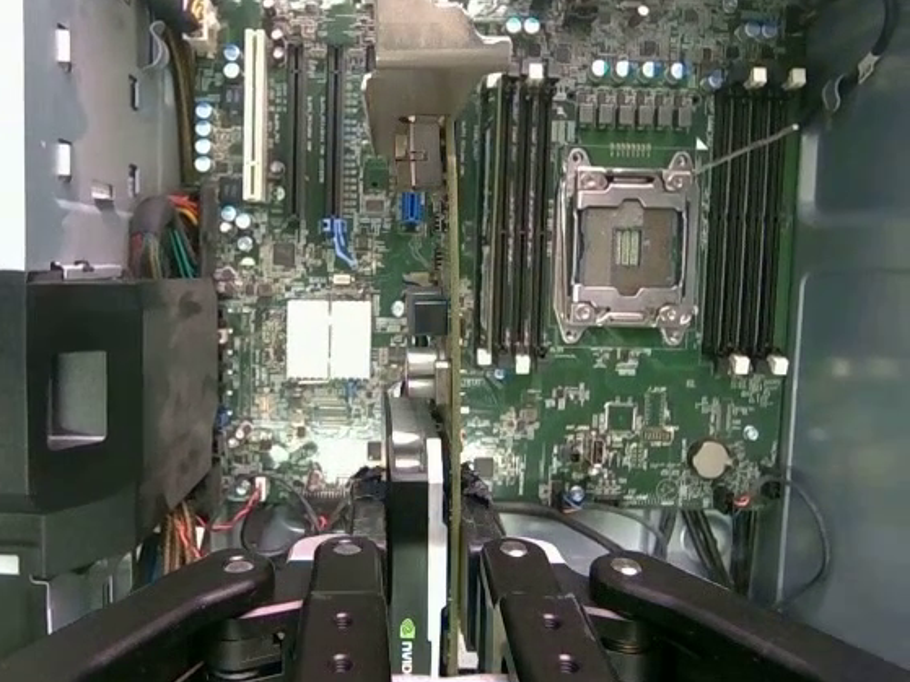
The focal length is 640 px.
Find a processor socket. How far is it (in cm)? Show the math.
Position in the image: (625, 230)
Opposite edges: (624, 326), (629, 168)
Apparent span = sqrt((629 - 624)^2 + (326 - 168)^2) = 158 px
Physical span ≈ 8.3 cm
Distance from the camera = focal length * physical span / apparent span = 640 * 8.3 / 158 = 33.6 cm
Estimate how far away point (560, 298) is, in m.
0.341
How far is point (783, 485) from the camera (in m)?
0.344
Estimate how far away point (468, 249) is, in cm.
34.2
